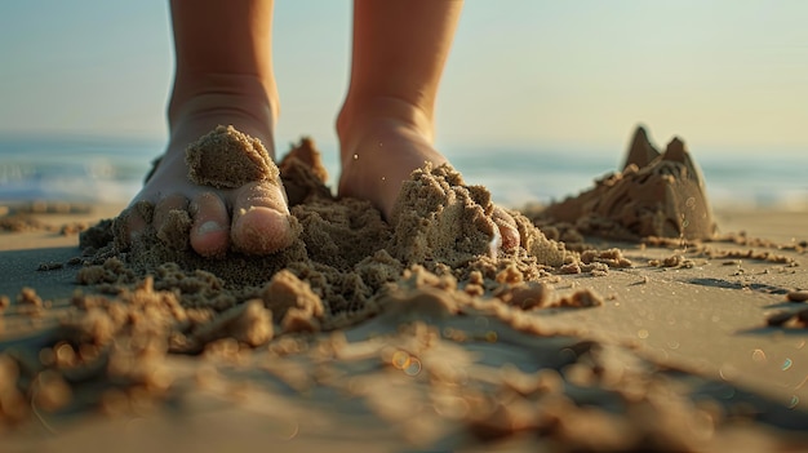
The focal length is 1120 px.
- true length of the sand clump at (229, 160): 4.4 centimeters.
